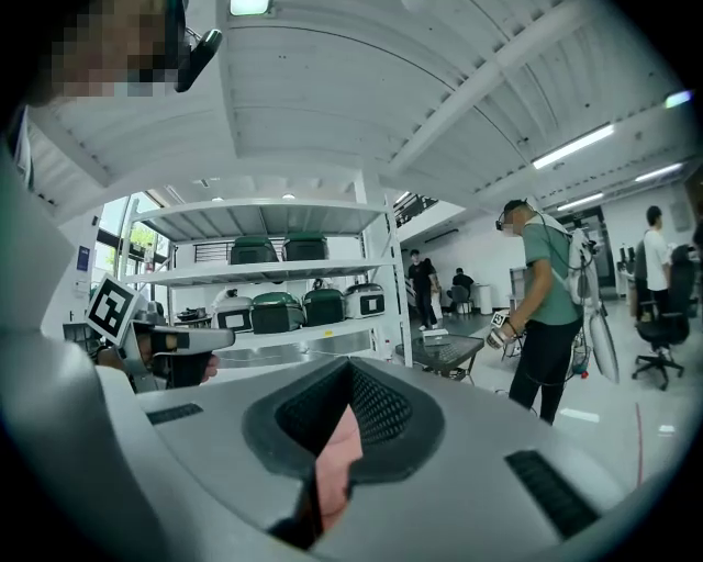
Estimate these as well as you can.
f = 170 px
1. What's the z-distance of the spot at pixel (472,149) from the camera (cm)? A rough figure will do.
approximately 154 cm
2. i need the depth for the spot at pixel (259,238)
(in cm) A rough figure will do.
approximately 104 cm
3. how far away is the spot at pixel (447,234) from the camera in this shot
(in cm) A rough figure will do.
approximately 432 cm
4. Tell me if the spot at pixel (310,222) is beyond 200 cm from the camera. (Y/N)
N
